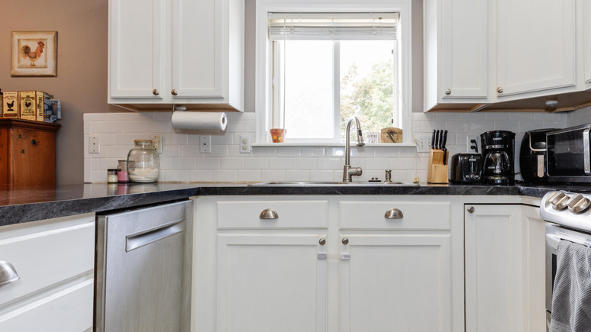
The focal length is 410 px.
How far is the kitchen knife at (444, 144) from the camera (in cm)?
246.1
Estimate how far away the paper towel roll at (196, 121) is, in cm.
235.2
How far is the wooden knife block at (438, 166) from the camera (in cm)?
243.6
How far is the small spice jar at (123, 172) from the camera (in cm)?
242.0
